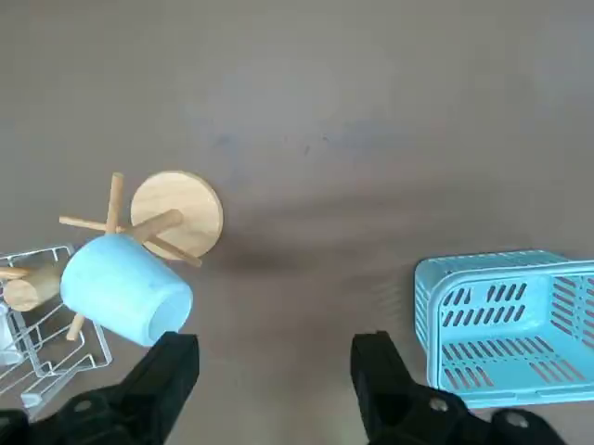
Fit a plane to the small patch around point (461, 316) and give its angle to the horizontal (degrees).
About 1 degree
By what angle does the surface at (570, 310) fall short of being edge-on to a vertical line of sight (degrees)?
About 4 degrees
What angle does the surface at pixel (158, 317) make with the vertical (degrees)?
About 21 degrees
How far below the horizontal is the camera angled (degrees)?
About 79 degrees
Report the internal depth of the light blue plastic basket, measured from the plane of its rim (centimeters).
About 15.2 cm
